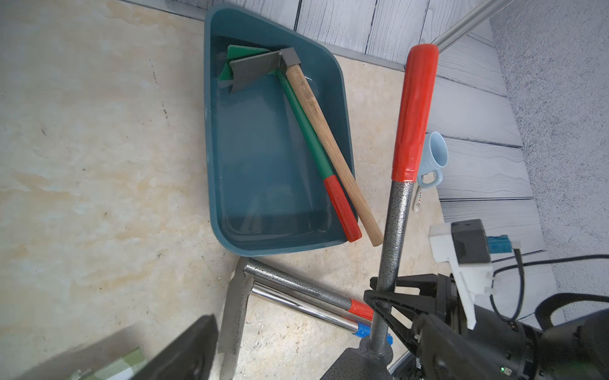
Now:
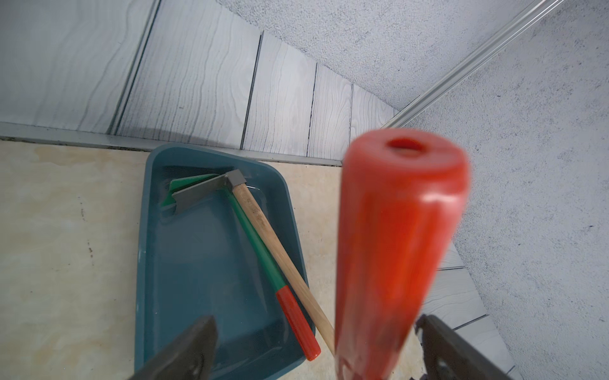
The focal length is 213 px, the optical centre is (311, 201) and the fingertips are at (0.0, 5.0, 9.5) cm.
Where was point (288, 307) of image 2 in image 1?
[334, 194]
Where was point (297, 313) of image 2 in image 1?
[342, 201]
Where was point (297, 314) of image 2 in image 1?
[342, 201]
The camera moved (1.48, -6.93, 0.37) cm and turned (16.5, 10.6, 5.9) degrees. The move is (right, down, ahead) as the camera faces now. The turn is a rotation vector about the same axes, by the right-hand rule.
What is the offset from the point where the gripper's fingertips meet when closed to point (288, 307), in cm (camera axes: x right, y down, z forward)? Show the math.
Same point in image 1: (334, 194)
Lens distortion: small, but non-square pixels can throw off triangulation
Depth ≈ 33.9 cm
Right of the camera ≈ -3.7 cm
Down from the camera ≈ 15.7 cm
Offset = (right, down, depth) - fingertips = (-3.7, 15.7, 33.9) - (0.0, 5.0, 9.5) = (-3.7, 10.7, 24.4) cm
Would the fingertips close on that exact spot? no
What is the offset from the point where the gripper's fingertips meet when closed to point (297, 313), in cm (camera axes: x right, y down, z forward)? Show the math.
Same point in image 1: (342, 201)
Lens distortion: small, but non-square pixels can throw off triangulation
Depth ≈ 33.8 cm
Right of the camera ≈ -2.4 cm
Down from the camera ≈ 16.7 cm
Offset = (right, down, depth) - fingertips = (-2.4, 16.7, 33.8) - (0.0, 5.0, 9.5) = (-2.4, 11.7, 24.3) cm
Would the fingertips close on that exact spot? no
